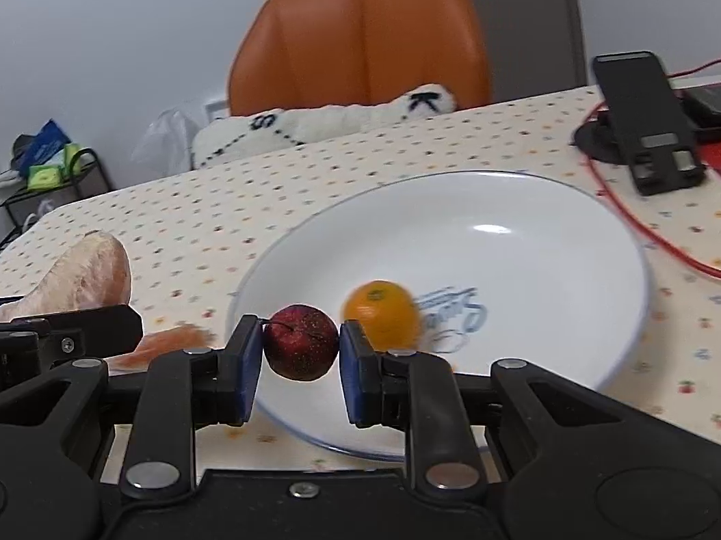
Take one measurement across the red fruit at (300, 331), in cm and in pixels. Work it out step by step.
Physical size ~ 2.0 cm
Edges: (300, 305), (300, 380)
Size in pixels = 380 - 305 = 75 px
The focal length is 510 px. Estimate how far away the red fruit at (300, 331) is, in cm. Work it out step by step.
Distance = focal length * physical size / size in pixels = 510 * 2.0 / 75 = 13.6 cm
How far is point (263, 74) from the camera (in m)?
0.88
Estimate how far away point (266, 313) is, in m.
0.27
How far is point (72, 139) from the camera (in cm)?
193.7
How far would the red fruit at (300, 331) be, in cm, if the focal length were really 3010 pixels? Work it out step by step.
Distance = focal length * physical size / size in pixels = 3010 * 2.0 / 75 = 80.3 cm
